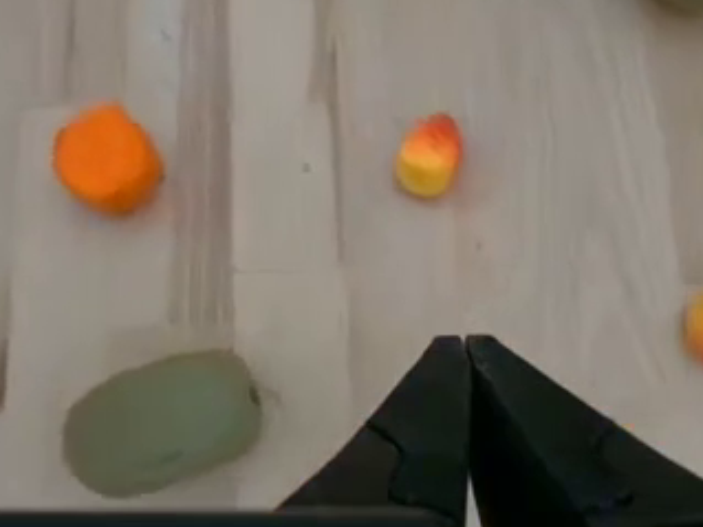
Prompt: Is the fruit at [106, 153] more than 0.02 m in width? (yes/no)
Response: Yes

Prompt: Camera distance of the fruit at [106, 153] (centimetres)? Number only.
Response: 27.8

